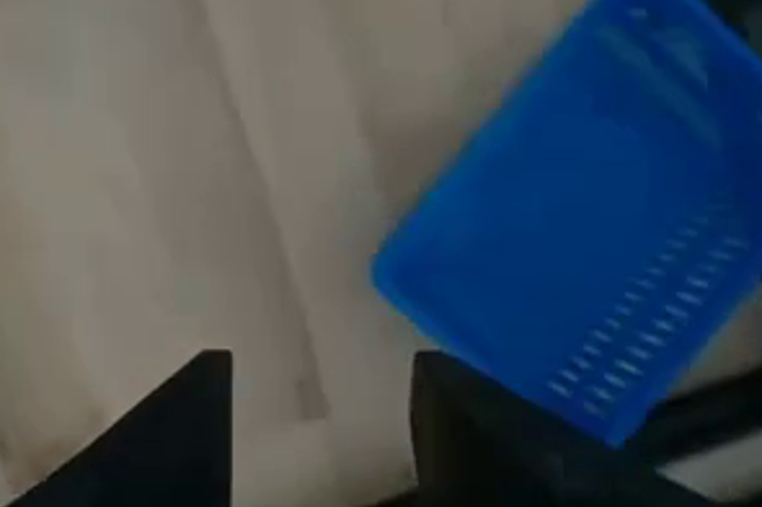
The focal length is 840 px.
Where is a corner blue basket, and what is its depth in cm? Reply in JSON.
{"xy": [577, 254], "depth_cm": 35.2}
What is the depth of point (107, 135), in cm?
33.6
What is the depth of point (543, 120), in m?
0.348
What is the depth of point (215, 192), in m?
0.340
